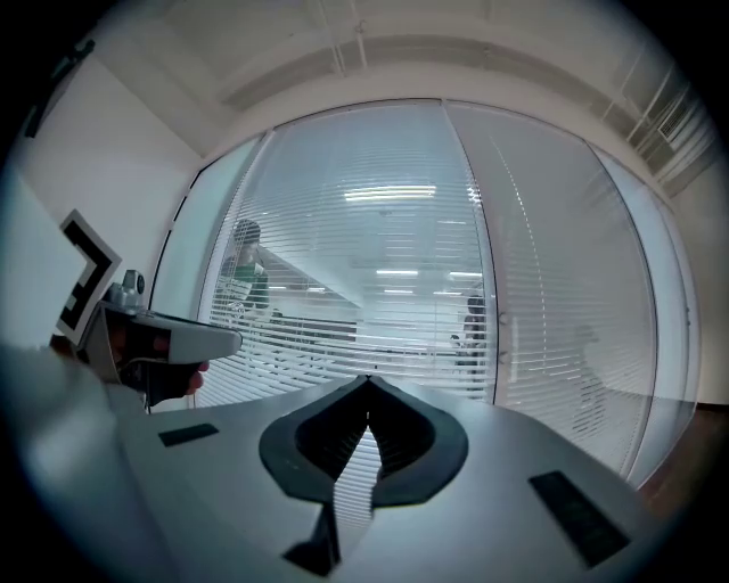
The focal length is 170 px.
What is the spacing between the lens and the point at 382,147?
61.8 centimetres

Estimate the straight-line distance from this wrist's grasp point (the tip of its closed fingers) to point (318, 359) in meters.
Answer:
0.398

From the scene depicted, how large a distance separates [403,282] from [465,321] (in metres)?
0.194

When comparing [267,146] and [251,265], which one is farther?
[267,146]

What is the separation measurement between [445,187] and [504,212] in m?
0.217

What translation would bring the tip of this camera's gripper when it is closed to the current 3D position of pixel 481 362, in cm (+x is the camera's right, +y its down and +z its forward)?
(30.2, 13.3, 26.8)

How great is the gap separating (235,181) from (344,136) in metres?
0.696

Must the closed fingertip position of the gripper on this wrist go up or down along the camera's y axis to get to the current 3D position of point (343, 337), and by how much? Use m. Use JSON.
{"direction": "down", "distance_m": 0.076}

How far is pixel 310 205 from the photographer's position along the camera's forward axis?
597 mm

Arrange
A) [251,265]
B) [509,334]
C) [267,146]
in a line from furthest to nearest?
[267,146], [251,265], [509,334]

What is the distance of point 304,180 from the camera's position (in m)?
0.644

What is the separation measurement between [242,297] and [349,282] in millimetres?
425

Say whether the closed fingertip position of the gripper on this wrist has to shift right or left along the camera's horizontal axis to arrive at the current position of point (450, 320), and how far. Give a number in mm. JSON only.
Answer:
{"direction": "right", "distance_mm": 226}

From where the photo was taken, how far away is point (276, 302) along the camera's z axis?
0.524 meters

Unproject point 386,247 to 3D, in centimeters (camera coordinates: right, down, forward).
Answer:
(6.1, -12.6, 49.9)

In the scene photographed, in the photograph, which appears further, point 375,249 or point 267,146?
point 267,146

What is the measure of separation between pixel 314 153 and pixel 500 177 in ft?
2.715

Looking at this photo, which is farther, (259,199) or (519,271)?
(259,199)

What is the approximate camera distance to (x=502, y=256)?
0.425 meters

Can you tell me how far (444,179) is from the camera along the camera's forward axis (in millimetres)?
524

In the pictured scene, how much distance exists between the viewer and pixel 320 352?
1.504 feet

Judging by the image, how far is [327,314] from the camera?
18.95 inches

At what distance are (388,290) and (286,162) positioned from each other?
2.787 ft

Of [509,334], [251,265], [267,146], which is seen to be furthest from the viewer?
[267,146]

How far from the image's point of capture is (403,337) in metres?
0.430

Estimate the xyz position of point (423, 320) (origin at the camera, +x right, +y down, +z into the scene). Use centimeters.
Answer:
(14.8, 7.9, 43.1)

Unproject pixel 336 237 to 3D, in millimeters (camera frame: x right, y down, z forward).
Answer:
(-96, -171, 538)
